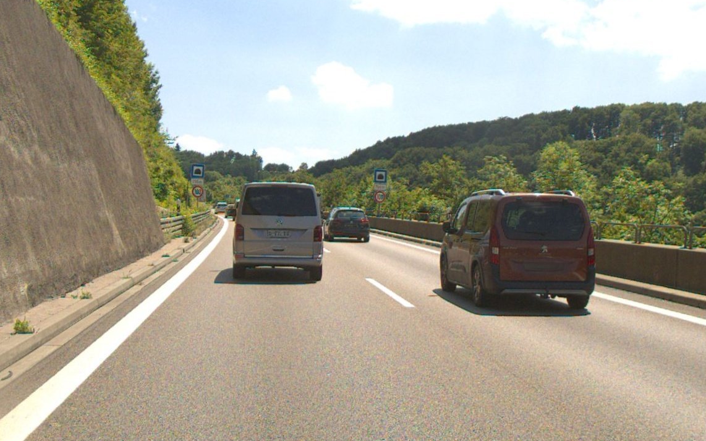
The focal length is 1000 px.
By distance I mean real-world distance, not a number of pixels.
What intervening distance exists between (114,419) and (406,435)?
2.04 metres

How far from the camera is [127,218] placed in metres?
23.8

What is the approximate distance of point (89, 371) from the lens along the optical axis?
29.2 ft

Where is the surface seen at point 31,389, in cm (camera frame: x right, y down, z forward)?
(-261, 131, 799)

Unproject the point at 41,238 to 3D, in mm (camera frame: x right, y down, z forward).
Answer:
(-4485, 248, 14151)

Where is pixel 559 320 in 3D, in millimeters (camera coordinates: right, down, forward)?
(2920, 1344, 14426)

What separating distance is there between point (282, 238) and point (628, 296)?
6475 mm

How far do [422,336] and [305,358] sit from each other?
92.4 inches

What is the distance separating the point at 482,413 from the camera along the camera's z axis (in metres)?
7.62

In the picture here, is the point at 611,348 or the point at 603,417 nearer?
the point at 603,417

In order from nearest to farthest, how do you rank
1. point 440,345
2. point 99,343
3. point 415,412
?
1. point 415,412
2. point 99,343
3. point 440,345

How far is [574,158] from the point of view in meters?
46.9

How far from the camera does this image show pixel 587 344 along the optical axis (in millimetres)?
11860

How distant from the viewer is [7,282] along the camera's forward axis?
38.7 feet

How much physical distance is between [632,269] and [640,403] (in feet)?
45.7

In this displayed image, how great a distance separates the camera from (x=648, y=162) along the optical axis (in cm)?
3409

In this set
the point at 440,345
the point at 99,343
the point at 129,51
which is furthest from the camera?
the point at 129,51

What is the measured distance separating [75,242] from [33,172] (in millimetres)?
2296

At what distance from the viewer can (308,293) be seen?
17149 mm

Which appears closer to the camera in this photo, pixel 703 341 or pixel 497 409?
pixel 497 409

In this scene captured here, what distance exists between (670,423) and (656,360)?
335 cm

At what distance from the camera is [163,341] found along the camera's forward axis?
35.8 feet

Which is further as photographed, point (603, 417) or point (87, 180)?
point (87, 180)
